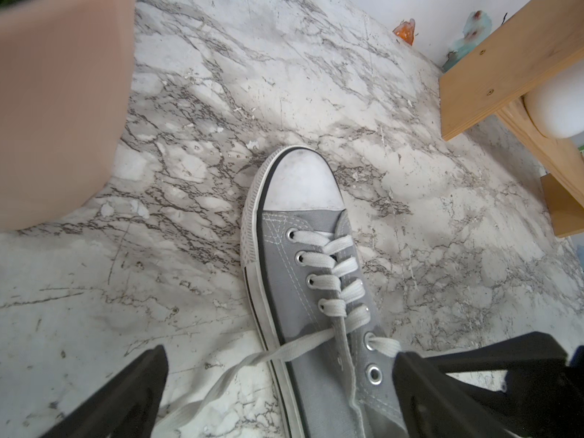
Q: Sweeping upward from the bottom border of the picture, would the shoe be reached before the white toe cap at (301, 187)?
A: Yes.
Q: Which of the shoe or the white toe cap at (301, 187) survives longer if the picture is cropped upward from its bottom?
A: The white toe cap.
